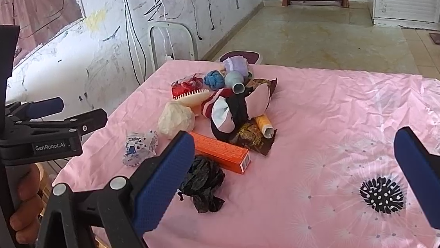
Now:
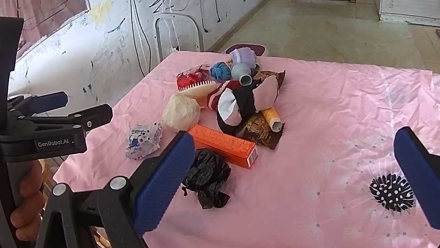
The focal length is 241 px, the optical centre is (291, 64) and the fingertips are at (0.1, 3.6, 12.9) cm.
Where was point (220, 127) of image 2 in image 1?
[214, 134]
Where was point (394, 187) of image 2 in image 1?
[384, 190]
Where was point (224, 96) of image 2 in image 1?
[217, 104]
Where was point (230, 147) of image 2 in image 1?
[223, 153]
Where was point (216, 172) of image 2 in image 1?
[211, 178]
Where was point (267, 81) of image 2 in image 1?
[259, 88]
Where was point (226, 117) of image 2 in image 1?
[220, 124]
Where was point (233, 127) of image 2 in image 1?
[227, 134]
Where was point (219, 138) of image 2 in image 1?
[212, 144]
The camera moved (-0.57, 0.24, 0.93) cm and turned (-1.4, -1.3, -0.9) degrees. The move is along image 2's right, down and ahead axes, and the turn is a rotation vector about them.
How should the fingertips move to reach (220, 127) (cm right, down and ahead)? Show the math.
Match in image 1: (214, 134)
Lens distortion: small
Corrected for the turn = (214, 134) rotated by (1.4, 1.3, 0.9) degrees = (219, 126)
Parallax in x = 219 - 220 = -1 px, too small to triangulate
Depth ~ 29.6 cm
Right of the camera ~ -9.3 cm
Down from the camera ~ 8.2 cm
Offset = (right, down, depth) - fingertips = (-9.3, 8.2, 29.6) - (0.1, 3.6, 12.9) = (-9.4, 4.6, 16.7) cm
Would closing now pinch that exact spot? no
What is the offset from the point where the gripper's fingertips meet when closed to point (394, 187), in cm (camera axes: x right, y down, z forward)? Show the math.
Match in image 1: (384, 190)
Lens distortion: too large to triangulate
Depth ~ 21.6 cm
Right of the camera ~ 11.0 cm
Down from the camera ~ 13.1 cm
Offset = (right, down, depth) - fingertips = (11.0, 13.1, 21.6) - (0.1, 3.6, 12.9) = (10.9, 9.5, 8.7) cm
Would closing now pinch that exact spot? no
